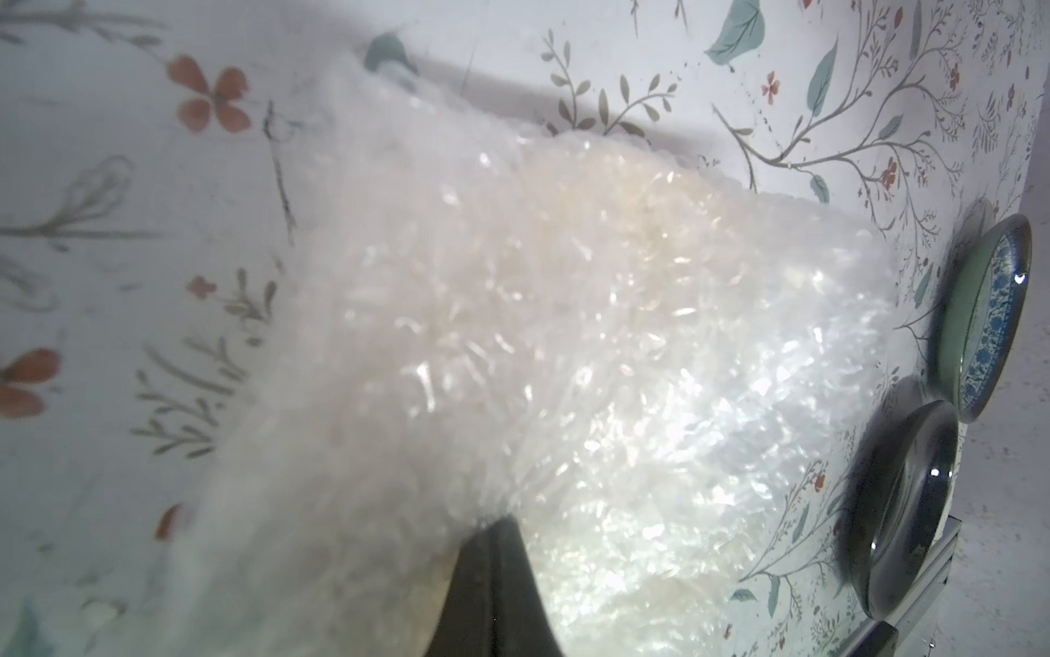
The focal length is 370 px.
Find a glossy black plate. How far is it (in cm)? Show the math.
Pixel: (902, 498)
Opposite edges: (864, 607), (935, 401)
Apparent size = √((935 - 864)² + (607 - 401)²) = 218 px
Physical size ≈ 14.2 cm
Depth = focal length × physical size / apparent size = 370 × 14.2 / 218 = 24.1 cm
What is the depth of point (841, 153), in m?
0.16
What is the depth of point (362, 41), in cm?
7.4
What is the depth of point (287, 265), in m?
0.07
